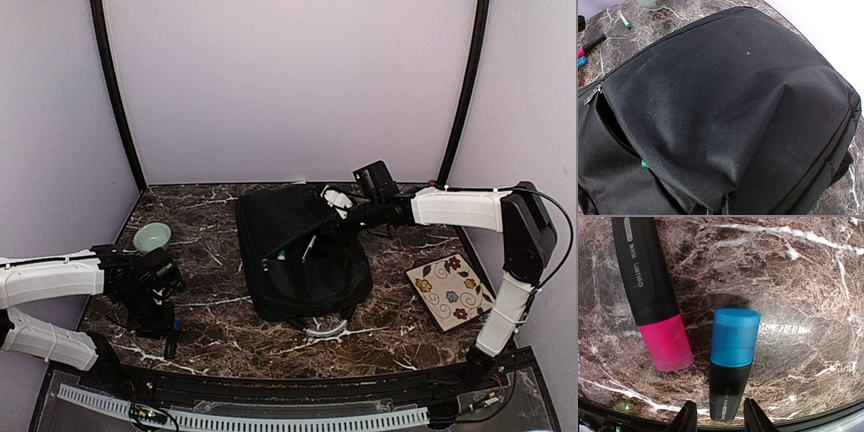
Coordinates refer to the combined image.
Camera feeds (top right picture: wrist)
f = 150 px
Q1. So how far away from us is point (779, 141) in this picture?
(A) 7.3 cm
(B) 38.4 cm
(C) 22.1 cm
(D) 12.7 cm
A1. (D) 12.7 cm

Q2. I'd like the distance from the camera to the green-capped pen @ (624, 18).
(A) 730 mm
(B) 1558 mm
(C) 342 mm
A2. (C) 342 mm

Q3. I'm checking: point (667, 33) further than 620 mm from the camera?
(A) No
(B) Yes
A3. (A) No

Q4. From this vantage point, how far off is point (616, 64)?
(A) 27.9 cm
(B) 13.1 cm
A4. (A) 27.9 cm

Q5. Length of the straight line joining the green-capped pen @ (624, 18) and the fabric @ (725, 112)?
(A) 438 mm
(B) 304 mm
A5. (A) 438 mm

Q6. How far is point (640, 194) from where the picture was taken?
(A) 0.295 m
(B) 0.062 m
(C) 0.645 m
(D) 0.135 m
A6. (D) 0.135 m

